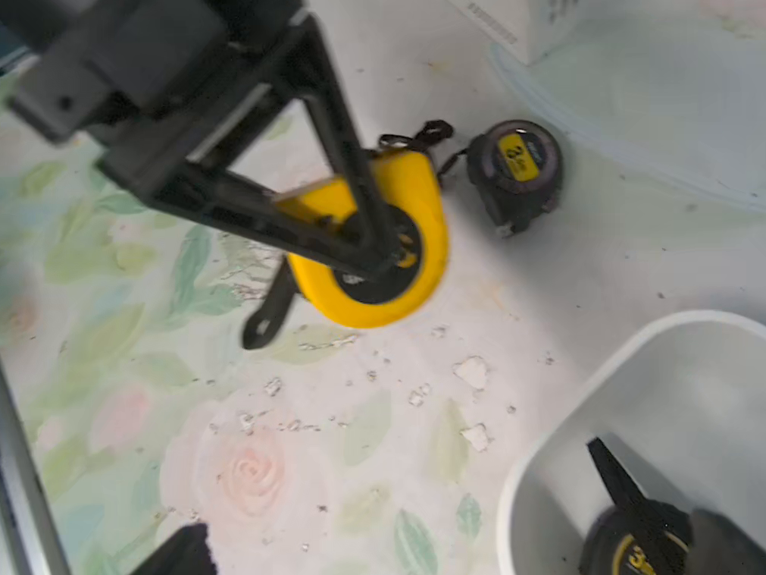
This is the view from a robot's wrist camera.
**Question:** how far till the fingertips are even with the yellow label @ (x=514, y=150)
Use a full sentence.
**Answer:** Along where the gripper points, the separation between its tips and the yellow label @ (x=514, y=150) is 256 millimeters.

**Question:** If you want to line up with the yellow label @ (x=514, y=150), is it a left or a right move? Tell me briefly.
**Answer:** The yellow label @ (x=514, y=150) is positioned to the gripper's right.

